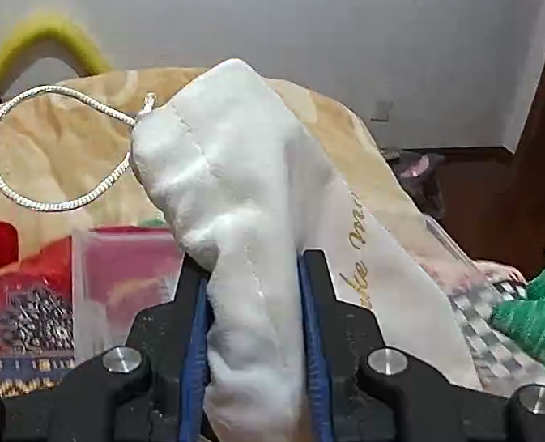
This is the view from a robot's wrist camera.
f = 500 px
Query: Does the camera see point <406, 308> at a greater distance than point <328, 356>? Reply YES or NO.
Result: YES.
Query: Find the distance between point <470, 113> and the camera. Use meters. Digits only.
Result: 2.19
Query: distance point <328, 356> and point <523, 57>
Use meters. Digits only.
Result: 2.50
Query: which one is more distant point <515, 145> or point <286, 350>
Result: point <515, 145>
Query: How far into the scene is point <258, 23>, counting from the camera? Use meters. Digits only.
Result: 1.57
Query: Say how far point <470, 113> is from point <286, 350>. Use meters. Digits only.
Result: 2.35
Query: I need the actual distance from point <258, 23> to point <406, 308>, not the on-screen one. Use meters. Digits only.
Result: 1.58
